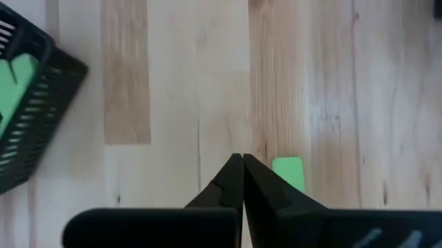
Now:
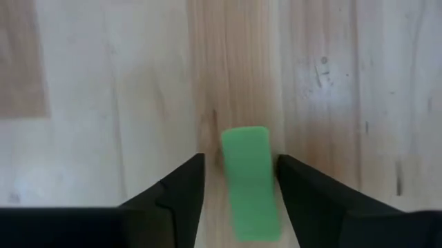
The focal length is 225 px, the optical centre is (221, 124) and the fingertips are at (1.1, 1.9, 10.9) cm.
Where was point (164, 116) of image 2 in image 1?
[232, 146]
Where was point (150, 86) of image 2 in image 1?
[223, 127]
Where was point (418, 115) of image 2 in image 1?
[395, 154]
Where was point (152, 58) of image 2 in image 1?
[225, 110]
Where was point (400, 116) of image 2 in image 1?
[383, 154]
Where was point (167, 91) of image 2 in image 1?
[235, 131]
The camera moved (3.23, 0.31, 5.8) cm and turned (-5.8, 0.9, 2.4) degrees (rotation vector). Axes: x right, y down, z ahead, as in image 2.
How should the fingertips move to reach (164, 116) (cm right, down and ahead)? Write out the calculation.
Same point in image 1: (232, 146)
Lens distortion: small
With the camera's turn undone = (232, 146) rotated by (5.8, -0.9, -2.4) degrees = (229, 123)
Shift in x = 229 - 164 = 65 px
Pixels from centre = 229 - 221 = 8 px
Depth = (focal length * move right - pixels from centre * move ahead) / shift = (225 * 3.23 - 8 * 5.8) / 65 = (726.75 - 46.4) / 65 = 680.35 / 65 = 10.5 cm
Right of the camera = (x - centre x) * depth / focal length = (164 - 221) * 10.5 / 225 = -2.7 cm
Down from the camera = (y - centre y) * depth / focal length = (116 - 124) * 10.5 / 225 = -0.4 cm
From the fingertips = (right, down, depth) - fingertips = (-2.7, -0.4, 10.5) - (1.1, 1.9, 10.9) = (-3.8, -2.3, -0.4) cm
Between the fingers? no
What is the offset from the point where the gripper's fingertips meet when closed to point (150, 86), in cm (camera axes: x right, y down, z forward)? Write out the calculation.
Same point in image 1: (223, 127)
Lens distortion: small
With the camera's turn undone = (223, 127) rotated by (5.8, -0.9, -2.4) degrees = (219, 104)
Shift in x = 219 - 150 = 69 px
Pixels from centre = 219 - 221 = -2 px
Depth = (focal length * move right - pixels from centre * move ahead) / shift = (225 * 3.23 - (-2) * 5.8) / 69 = (726.75 - (-11.6)) / 69 = 738.35 / 69 = 10.7 cm
Right of the camera = (x - centre x) * depth / focal length = (150 - 221) * 10.7 / 225 = -3.4 cm
Down from the camera = (y - centre y) * depth / focal length = (86 - 124) * 10.7 / 225 = -1.8 cm
From the fingertips = (right, down, depth) - fingertips = (-3.4, -1.8, 10.7) - (1.1, 1.9, 10.9) = (-4.5, -3.7, -0.2) cm
Between the fingers? no
